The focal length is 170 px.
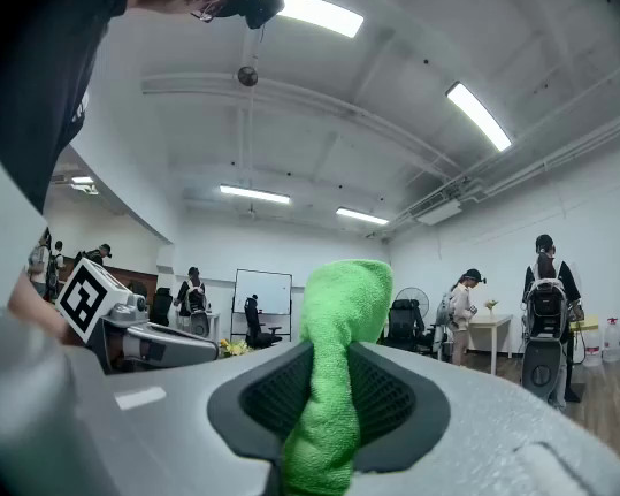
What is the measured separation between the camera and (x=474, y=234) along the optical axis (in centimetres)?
247.7

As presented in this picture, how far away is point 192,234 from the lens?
3.702 m

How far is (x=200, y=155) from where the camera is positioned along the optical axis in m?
2.640

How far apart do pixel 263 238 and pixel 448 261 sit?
4.206m

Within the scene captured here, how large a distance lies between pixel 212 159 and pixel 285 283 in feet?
9.208

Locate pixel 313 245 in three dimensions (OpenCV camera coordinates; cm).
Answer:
(8.5, -6.1, 442.8)

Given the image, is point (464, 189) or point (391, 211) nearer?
point (464, 189)

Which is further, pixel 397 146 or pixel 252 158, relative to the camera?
pixel 252 158

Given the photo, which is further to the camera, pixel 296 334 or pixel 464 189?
pixel 296 334

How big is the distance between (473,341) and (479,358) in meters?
0.413

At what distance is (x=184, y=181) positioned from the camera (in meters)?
3.160

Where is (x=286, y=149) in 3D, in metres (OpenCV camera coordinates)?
(-0.393, -1.589, 2.619)

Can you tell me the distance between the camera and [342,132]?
7.115 feet

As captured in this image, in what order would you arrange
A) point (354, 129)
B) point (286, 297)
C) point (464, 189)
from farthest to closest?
point (286, 297) > point (464, 189) > point (354, 129)

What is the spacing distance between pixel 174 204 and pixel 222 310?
245.4 centimetres

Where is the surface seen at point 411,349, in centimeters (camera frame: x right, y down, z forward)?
(141.3, 144.4, 198.3)

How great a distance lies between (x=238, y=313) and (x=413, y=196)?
4.589 metres

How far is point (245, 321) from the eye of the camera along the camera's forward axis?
349.8cm

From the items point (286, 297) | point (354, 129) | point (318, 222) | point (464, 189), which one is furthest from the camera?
point (318, 222)

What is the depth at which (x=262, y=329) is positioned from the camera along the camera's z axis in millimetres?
3510

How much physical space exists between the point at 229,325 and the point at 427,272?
465.7cm

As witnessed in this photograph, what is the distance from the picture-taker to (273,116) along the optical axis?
82.38 inches

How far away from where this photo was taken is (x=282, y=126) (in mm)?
2232
